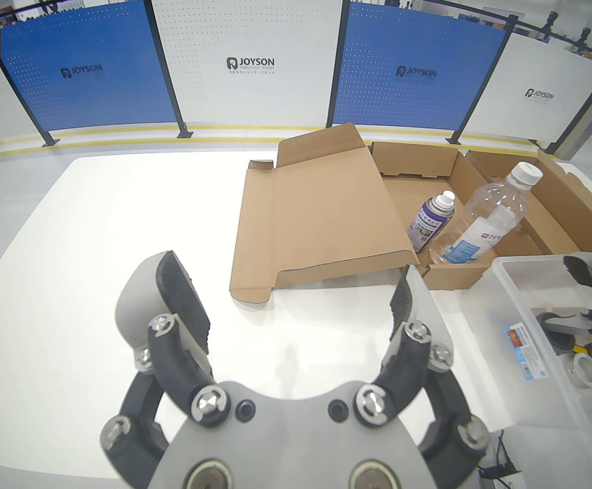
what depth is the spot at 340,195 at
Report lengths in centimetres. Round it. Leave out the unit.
40
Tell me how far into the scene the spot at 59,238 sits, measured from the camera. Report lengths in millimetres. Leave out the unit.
376
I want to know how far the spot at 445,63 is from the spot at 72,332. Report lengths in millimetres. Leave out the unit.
2809
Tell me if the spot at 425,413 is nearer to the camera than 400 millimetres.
yes
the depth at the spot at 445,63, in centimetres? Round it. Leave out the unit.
176
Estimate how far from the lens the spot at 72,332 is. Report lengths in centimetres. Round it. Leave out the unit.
28
